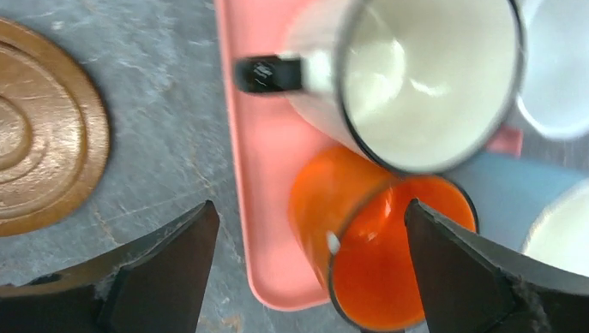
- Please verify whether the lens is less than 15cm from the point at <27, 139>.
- nope
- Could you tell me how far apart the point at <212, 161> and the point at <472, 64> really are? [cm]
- It's about 15.4cm.
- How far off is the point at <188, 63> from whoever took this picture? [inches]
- About 8.2in from the camera.
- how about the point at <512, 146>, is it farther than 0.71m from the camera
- nope
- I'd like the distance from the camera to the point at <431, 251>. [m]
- Looks like 0.116m.
